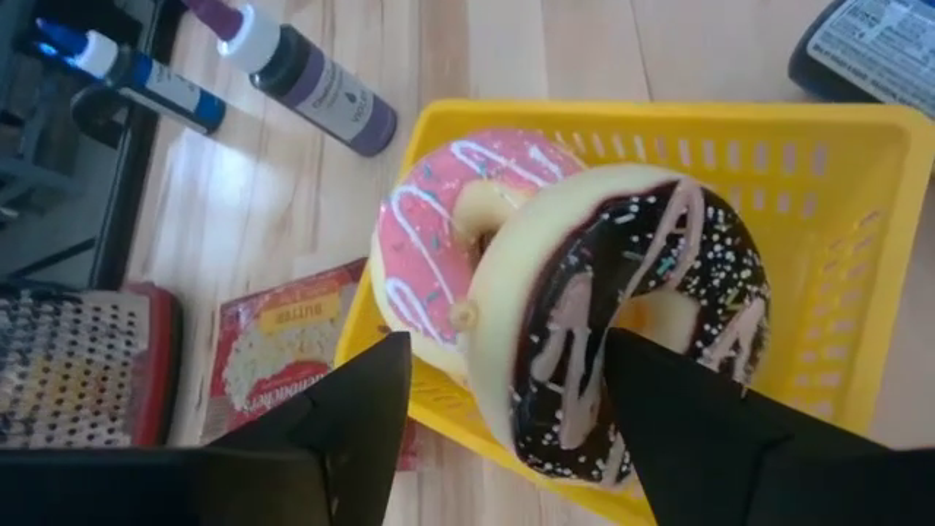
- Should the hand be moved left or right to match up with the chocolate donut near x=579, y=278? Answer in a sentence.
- With respect to the fingers, the chocolate donut near x=579, y=278 is located on the right.
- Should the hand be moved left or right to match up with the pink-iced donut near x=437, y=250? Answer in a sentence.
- With respect to the fingers, the pink-iced donut near x=437, y=250 is located on the left.
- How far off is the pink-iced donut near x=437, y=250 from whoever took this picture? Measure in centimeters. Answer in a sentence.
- From where the picture was taken, the pink-iced donut near x=437, y=250 is about 14.9 cm away.
